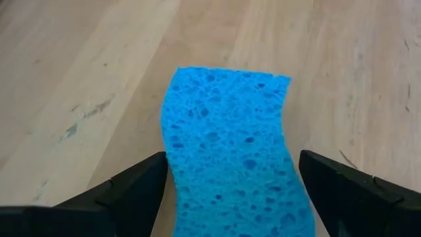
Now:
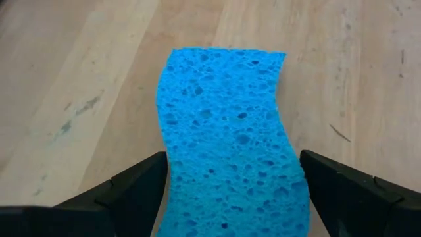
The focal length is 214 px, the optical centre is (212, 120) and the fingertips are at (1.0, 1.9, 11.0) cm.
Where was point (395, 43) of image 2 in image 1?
[402, 77]
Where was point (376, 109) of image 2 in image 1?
[383, 140]
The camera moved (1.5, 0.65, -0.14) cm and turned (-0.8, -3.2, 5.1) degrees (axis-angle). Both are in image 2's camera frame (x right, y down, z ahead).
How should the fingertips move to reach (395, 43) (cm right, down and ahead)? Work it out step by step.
Match in image 1: (402, 77)
Lens distortion: small
Corrected for the turn = (402, 77) rotated by (0.8, 3.2, -5.1) degrees = (420, 53)
Parallax in x = 420 − 395 = 25 px
Pixels from centre = 420 − 212 = 208 px
Depth = (focal length × move right − pixels from centre × move ahead) ÷ parallax = (214 × 1.5 − 208 × (-0.14)) ÷ 25 = (321 − (-29.12)) ÷ 25 = 350.12 ÷ 25 = 14.0 cm
Right of the camera = (x − centre x) × depth ÷ focal length = (395 − 212) × 14.0 ÷ 214 = 12.0 cm
Down from the camera = (y − centre y) × depth ÷ focal length = (43 − 120) × 14.0 ÷ 214 = -5.0 cm
Offset = (right, down, depth) − fingertips = (12.0, -5.0, 14.0) − (1.0, 1.9, 11.0) = (11.0, -6.9, 3.0) cm
If I closed now, would that point be between the fingertips? no
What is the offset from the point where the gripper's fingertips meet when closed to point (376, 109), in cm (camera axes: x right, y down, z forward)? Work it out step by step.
Match in image 1: (383, 140)
Lens distortion: small
Corrected for the turn = (383, 140) rotated by (0.8, 3.2, -5.1) degrees = (404, 121)
Parallax in x = 404 − 376 = 28 px
Pixels from centre = 404 − 212 = 192 px
Depth = (focal length × move right − pixels from centre × move ahead) ÷ parallax = (214 × 1.5 − 192 × (-0.14)) ÷ 28 = (321 − (-26.88)) ÷ 28 = 347.88 ÷ 28 = 12.4 cm
Right of the camera ≈ 9.7 cm
Down from the camera ≈ -0.7 cm
Offset = (right, down, depth) − fingertips = (9.7, -0.7, 12.4) − (1.0, 1.9, 11.0) = (8.7, -2.6, 1.4) cm
If I closed now, would that point be between the fingertips? no
